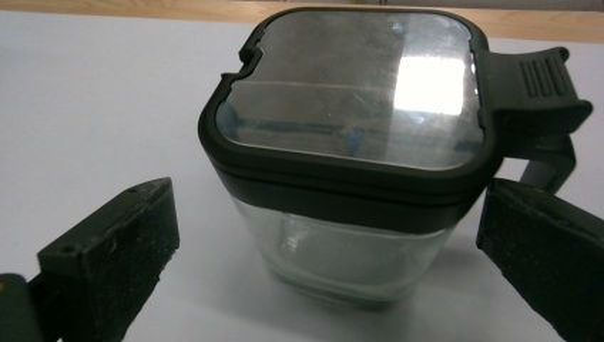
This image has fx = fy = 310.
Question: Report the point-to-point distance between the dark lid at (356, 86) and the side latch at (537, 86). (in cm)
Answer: Straight line: 4.4cm.

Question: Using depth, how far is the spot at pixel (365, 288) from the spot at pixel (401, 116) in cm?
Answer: 8.0cm or so.

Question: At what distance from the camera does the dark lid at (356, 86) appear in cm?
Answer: Around 8.4cm.

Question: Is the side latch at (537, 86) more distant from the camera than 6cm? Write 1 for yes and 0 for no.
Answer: 1

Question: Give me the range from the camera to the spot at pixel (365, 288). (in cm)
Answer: Maybe 12.7cm.

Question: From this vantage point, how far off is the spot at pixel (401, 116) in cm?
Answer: Around 7.6cm.

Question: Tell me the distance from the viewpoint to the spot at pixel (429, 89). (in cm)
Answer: Looks like 8.1cm.

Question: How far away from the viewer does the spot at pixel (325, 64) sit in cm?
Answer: Depth: 9.1cm.

